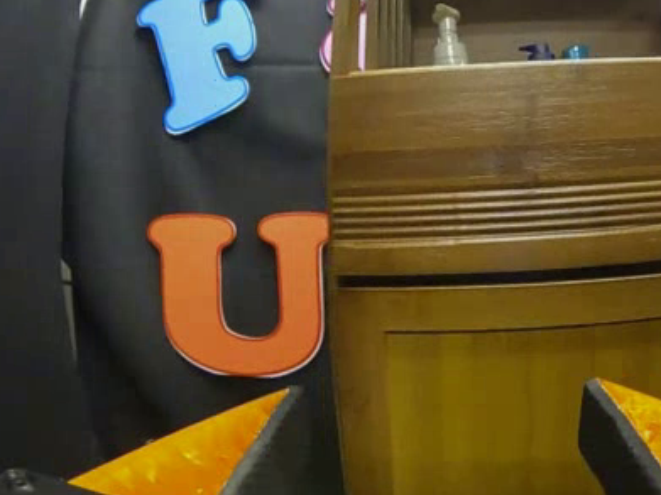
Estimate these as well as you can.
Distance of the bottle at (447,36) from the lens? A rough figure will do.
60 cm
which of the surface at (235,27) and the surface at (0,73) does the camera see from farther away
the surface at (235,27)
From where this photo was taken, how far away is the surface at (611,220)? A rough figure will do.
28 cm
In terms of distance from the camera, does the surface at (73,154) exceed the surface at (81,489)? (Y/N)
Y
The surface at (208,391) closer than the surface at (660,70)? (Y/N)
N
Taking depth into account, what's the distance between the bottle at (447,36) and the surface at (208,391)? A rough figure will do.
66 cm
